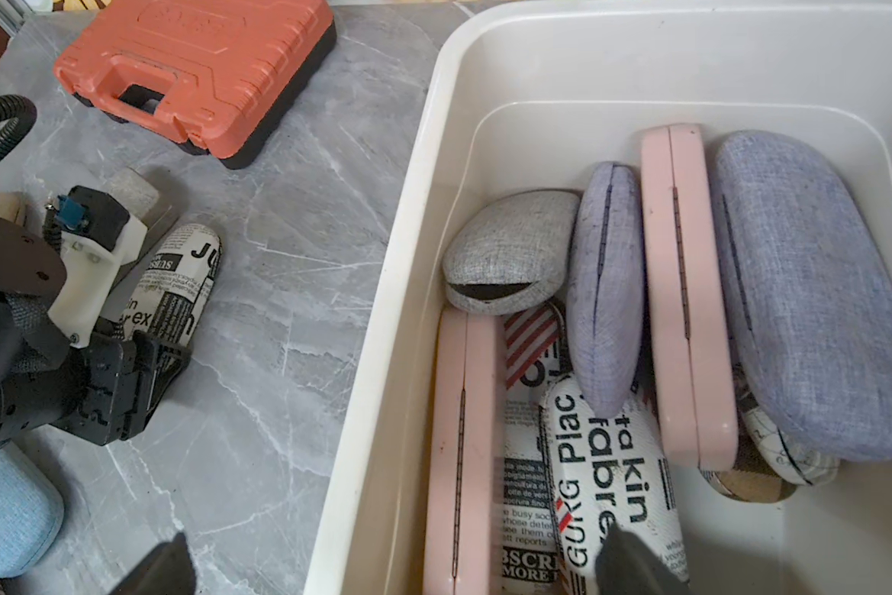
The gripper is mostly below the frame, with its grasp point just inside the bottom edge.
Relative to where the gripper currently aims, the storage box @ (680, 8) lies fourteen centimetres right and nine centimetres up.
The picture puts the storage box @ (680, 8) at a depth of twenty-four centimetres.
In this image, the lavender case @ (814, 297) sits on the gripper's right.
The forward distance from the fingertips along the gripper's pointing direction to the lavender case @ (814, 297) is thirteen centimetres.
